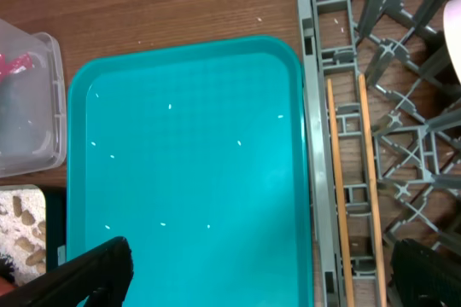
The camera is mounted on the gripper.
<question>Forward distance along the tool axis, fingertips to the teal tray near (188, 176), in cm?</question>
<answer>21.4 cm</answer>
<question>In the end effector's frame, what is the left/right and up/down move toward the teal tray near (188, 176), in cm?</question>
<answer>8.9 cm left, then 9.0 cm down</answer>
